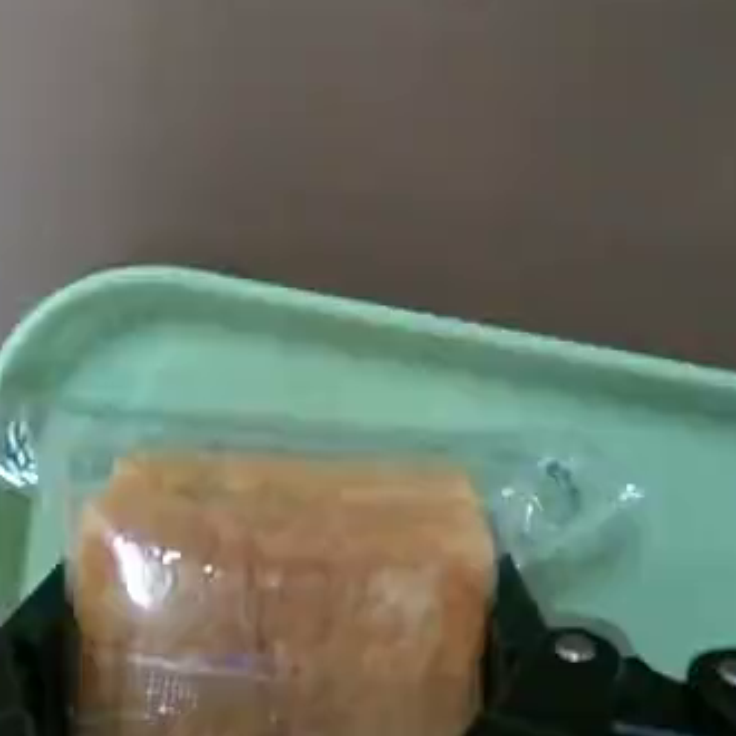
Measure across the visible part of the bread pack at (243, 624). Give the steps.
Physical size ≈ 5.6 cm
Edge pixels: (79, 624), (487, 624)
Size in the image = 487 - 79 = 408 px
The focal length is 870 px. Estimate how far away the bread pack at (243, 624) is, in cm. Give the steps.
Depth = focal length × physical size / size in the image = 870 × 5.6 / 408 = 11.9 cm
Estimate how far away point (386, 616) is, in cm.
11.6
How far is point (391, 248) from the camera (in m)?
0.169
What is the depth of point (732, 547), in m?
0.173
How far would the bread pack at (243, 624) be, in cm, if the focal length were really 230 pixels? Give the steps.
Depth = focal length × physical size / size in the image = 230 × 5.6 / 408 = 3.2 cm
